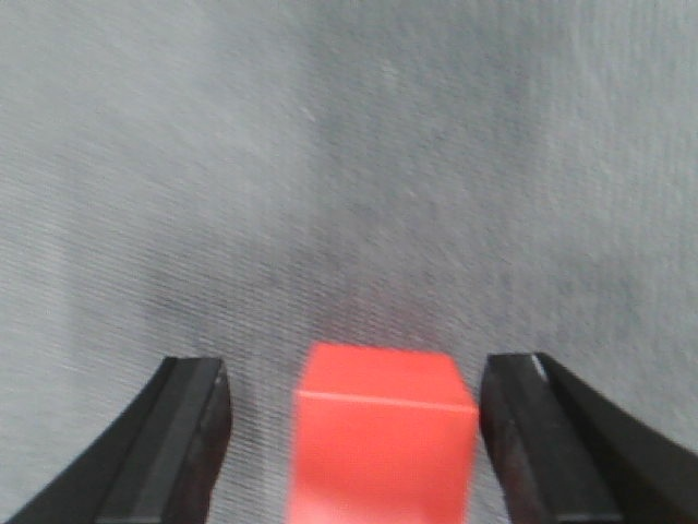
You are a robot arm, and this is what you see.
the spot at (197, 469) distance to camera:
9.1 cm
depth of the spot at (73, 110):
12.3 cm
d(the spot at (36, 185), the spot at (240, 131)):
4.9 cm
